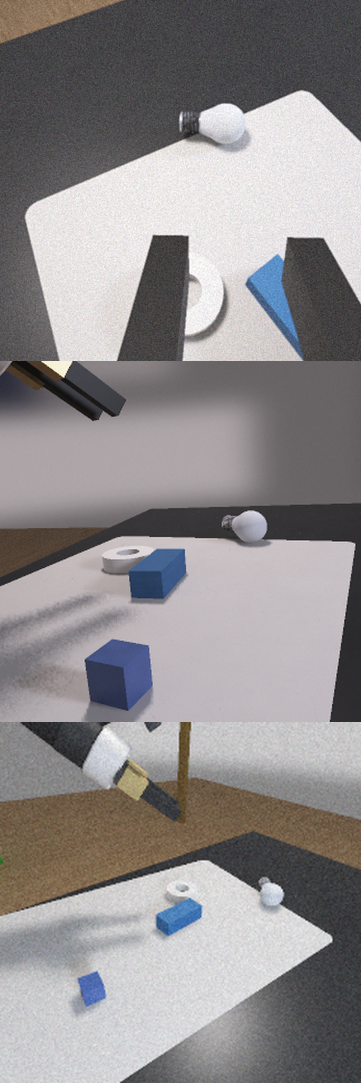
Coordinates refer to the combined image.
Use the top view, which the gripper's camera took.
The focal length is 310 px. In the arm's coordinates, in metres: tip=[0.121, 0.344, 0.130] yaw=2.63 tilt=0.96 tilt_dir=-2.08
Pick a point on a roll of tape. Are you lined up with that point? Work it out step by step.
Roll of tape: pixel (209, 296)
Spot straight below the gripper: (218, 320)
Offset right in the image ≈ -0.009 m
Offset up in the image ≈ 0.018 m
Image right, in the arm's axes = (cos(yaw), sin(yaw)) = (cos(2.63), sin(2.63)) = (-0.872, 0.490)
Image up, in the arm's axes = (-sin(yaw), cos(yaw)) = (-0.490, -0.872)
Move = offset right * image right + offset up * image up = -0.009 * (-0.872, 0.490) + 0.018 * (-0.490, -0.872) = (-0.001, -0.020) m
Target = tip + move = (0.121, 0.344) + (-0.001, -0.020) = (0.120, 0.324) m
Length of the move = sqrt((-0.001)^2 + (-0.020)^2) = 0.02002 m
Lined up (within 0.02 m)? 0.02002 >= 0.02, so no
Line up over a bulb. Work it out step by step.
Bulb: pixel (216, 123)
Spot straight below the gripper: (218, 320)
Offset right in the image ≈ -0.003 m
Offset up in the image ≈ 0.204 m
Image right, in the arm's axes = (cos(yaw), sin(yaw)) = (cos(2.63), sin(2.63)) = (-0.872, 0.490)
Image up, in the arm's axes = (-sin(yaw), cos(yaw)) = (-0.490, -0.872)
Move = offset right * image right + offset up * image up = -0.003 * (-0.872, 0.490) + 0.204 * (-0.490, -0.872) = (-0.097, -0.179) m
Target = tip + move = (0.121, 0.344) + (-0.097, -0.179) = (0.024, 0.165) m
Length of the move = sqrt((-0.097)^2 + (-0.179)^2) = 0.204 m
Lined up already (within 0.02 m)? 0.204 >= 0.02, so no
